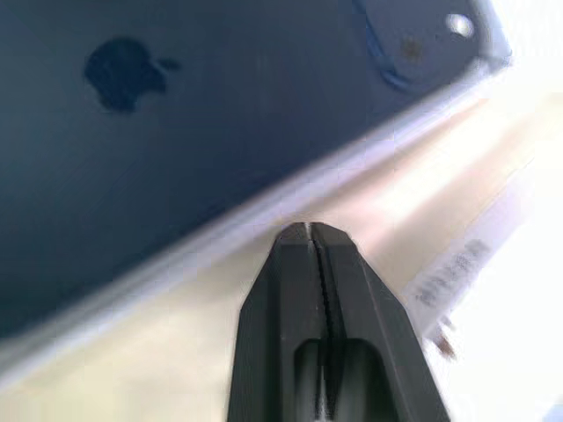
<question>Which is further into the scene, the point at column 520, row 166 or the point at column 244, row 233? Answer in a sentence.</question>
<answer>The point at column 520, row 166 is the farther one.</answer>
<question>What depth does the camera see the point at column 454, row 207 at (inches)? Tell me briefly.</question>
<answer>5.2 inches.</answer>
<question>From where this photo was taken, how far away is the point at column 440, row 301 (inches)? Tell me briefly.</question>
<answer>Approximately 4.0 inches.</answer>
